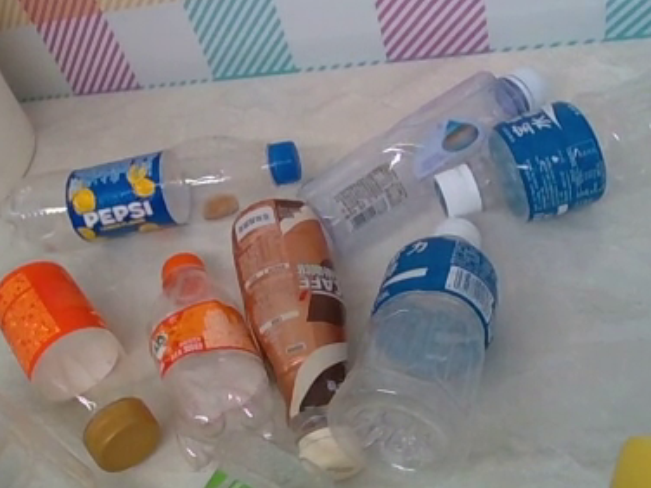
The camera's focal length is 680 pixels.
Tell me how far into the scene the plastic bottles at column 431, row 322 sits, measured from the camera. (in cm)
Answer: Roughly 33.0 cm
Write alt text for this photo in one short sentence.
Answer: Several plastic drink bottles with colorful labels lie on a pale surface.
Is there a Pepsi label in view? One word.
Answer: Yes
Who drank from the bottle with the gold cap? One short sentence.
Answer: The photo can't show who drank from it.
Determine the distance from the spot at column 641, row 367 to the plastic bottles at column 431, row 322. (in cm)
Answer: Roughly 11.8 cm
